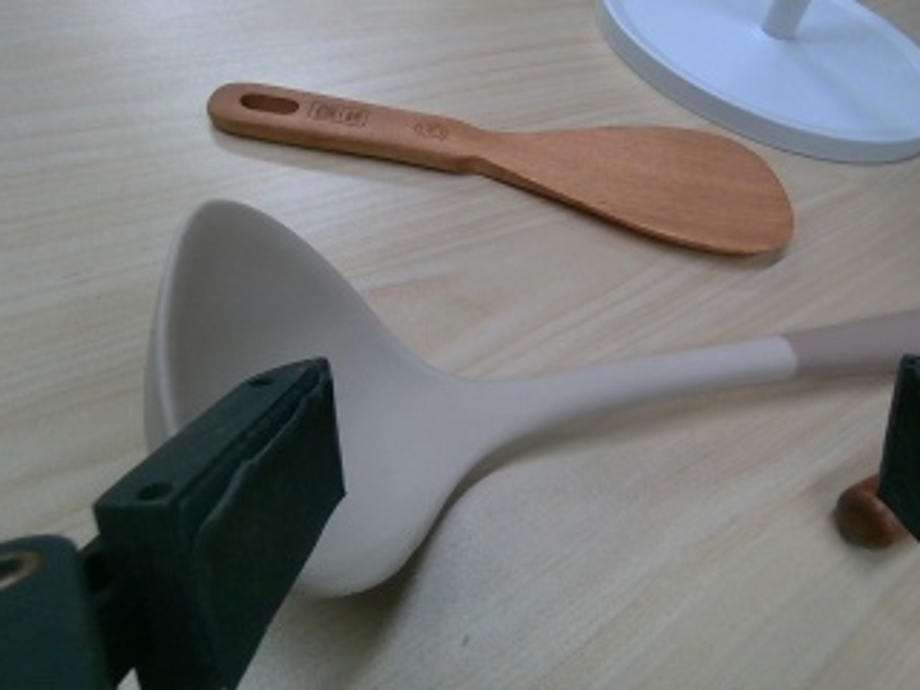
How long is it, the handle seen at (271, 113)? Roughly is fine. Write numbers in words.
Ten centimetres
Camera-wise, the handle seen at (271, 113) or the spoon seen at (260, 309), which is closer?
The spoon
